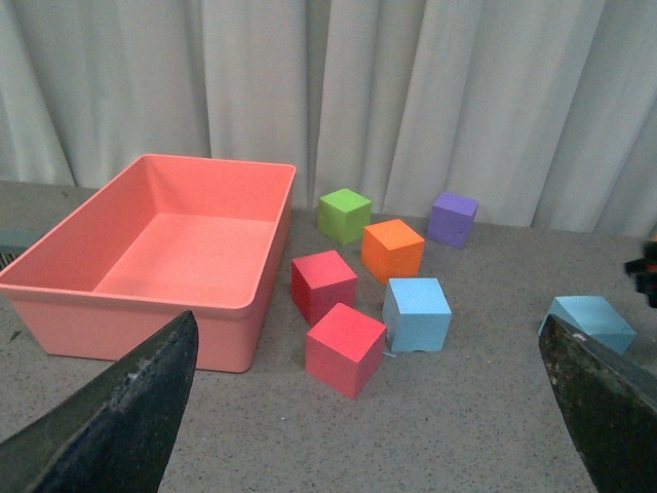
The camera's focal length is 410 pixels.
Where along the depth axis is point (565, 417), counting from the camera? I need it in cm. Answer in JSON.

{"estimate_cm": 9.1}

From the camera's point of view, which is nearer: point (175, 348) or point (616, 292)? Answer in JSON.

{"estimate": "point (175, 348)"}

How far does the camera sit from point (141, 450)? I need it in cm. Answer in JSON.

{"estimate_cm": 7.5}

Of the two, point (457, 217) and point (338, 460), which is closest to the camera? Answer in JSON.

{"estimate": "point (338, 460)"}

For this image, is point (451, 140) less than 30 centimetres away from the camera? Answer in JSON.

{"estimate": false}

